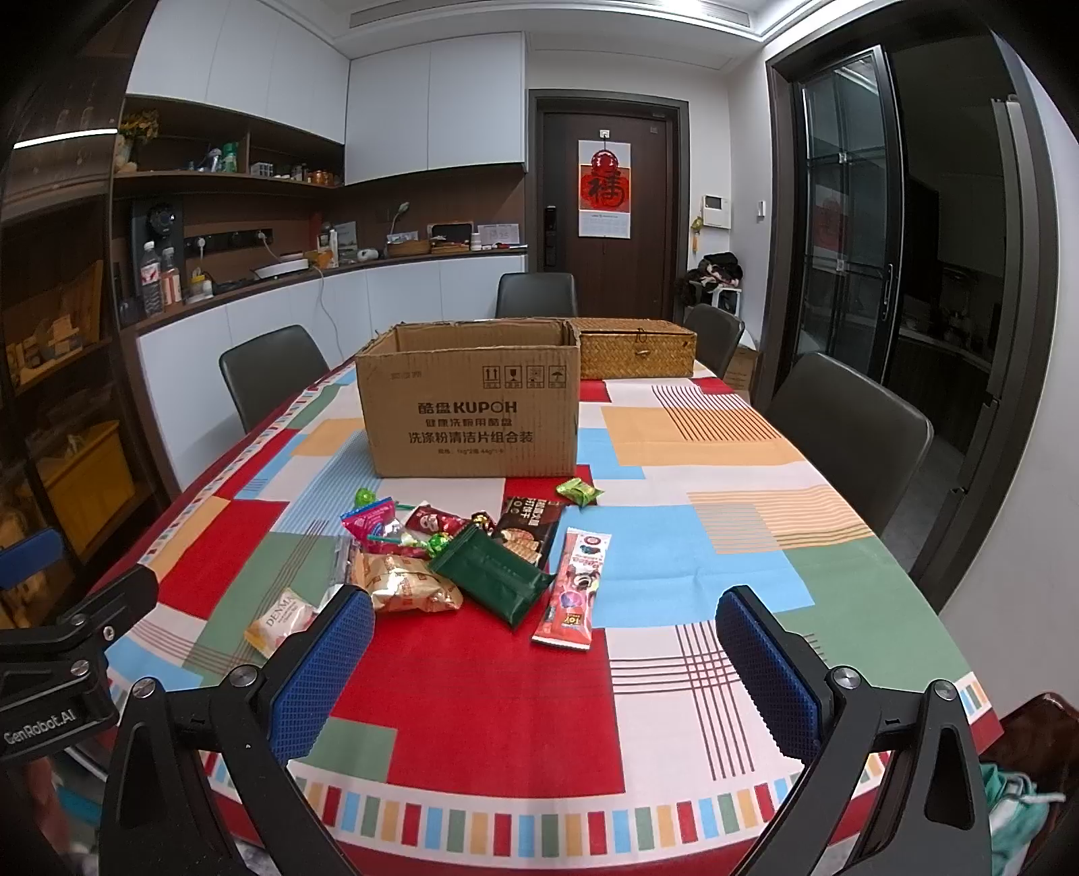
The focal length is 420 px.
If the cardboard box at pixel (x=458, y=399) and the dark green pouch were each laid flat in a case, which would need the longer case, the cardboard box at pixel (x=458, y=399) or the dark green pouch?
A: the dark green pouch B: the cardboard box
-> B
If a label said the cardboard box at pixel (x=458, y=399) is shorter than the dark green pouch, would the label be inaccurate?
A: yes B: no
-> A
